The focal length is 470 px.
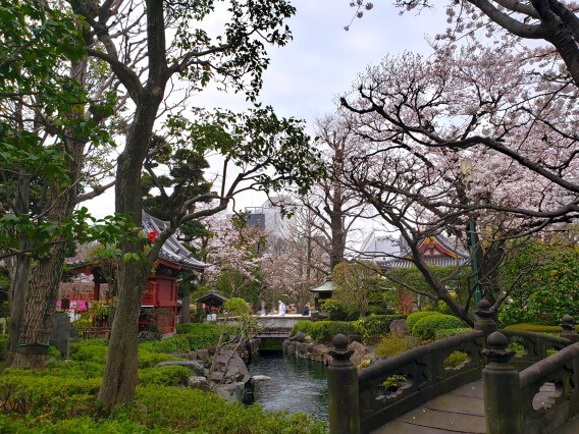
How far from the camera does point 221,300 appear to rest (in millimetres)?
31279

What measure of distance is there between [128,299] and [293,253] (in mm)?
38660

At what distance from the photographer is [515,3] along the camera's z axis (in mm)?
5191

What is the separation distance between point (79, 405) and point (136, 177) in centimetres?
379

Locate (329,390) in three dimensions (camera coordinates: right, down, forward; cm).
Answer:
(53, 226, 605)

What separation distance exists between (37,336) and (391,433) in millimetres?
9590

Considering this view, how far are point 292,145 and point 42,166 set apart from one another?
5002 mm

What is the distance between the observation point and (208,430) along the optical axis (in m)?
6.93

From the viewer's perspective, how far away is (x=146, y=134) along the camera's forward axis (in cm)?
816

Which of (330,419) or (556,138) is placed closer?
(330,419)

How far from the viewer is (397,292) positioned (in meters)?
27.5

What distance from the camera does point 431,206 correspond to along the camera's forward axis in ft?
25.7

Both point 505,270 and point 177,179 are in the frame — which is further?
point 177,179

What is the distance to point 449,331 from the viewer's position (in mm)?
17093

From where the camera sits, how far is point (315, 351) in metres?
26.9

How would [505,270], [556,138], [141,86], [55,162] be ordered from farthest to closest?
[505,270], [556,138], [141,86], [55,162]

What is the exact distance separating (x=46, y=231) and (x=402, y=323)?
74.6 ft

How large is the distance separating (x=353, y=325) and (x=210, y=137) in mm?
19730

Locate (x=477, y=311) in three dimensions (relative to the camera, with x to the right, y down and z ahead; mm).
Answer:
(3651, 1830, 8961)

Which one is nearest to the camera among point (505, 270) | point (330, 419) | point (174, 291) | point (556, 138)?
point (330, 419)

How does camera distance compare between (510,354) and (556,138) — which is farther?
(556,138)

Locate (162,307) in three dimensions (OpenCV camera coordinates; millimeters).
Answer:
(-6663, 4740, 24622)

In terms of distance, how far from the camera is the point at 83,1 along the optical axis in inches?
364
